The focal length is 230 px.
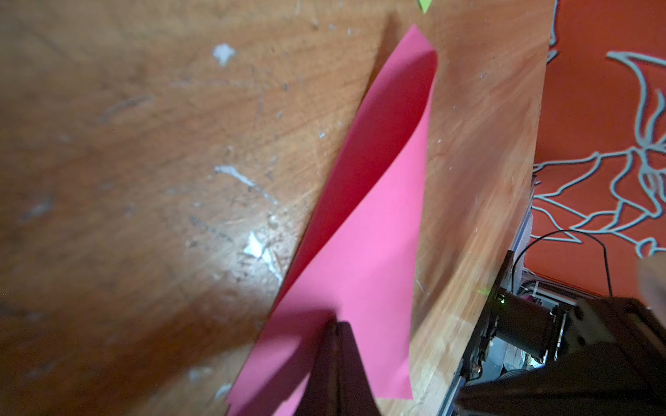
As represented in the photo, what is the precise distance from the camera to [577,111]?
42.1cm

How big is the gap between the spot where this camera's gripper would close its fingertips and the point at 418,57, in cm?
11.6

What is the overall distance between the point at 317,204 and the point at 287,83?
0.122 ft

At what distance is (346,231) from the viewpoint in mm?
91

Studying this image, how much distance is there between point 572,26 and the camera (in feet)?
1.266

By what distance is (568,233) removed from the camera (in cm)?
52.6

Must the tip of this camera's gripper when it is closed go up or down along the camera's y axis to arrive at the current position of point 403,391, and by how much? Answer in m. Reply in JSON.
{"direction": "down", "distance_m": 0.074}

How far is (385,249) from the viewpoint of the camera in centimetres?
11.2

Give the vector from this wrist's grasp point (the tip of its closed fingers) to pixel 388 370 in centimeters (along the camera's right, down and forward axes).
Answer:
(3.3, 4.5, 4.5)

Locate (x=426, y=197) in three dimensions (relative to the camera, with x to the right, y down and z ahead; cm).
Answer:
(5.6, -0.3, 14.2)

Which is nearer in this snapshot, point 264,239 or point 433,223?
point 264,239

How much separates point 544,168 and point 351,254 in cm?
59.6

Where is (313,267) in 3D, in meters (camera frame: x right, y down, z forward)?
(-0.008, 0.022, 0.083)

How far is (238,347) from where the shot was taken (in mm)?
70

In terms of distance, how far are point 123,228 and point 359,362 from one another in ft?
0.231

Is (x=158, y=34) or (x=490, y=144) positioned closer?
(x=158, y=34)

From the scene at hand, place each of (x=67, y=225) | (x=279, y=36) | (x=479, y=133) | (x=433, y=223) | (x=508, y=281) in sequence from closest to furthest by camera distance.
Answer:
1. (x=67, y=225)
2. (x=279, y=36)
3. (x=433, y=223)
4. (x=479, y=133)
5. (x=508, y=281)

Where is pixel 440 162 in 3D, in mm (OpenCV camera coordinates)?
(66, -24, 147)

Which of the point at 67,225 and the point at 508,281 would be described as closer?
the point at 67,225

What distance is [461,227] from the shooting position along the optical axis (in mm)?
196

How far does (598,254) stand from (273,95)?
765 millimetres

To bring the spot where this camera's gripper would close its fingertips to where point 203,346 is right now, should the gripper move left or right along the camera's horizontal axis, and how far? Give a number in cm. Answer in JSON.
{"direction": "left", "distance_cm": 3.6}

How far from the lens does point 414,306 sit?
0.511ft

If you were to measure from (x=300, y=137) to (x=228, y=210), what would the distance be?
0.030m

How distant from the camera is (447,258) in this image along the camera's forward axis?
185mm

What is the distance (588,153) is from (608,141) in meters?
0.031

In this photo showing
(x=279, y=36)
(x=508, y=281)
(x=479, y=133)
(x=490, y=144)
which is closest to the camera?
(x=279, y=36)
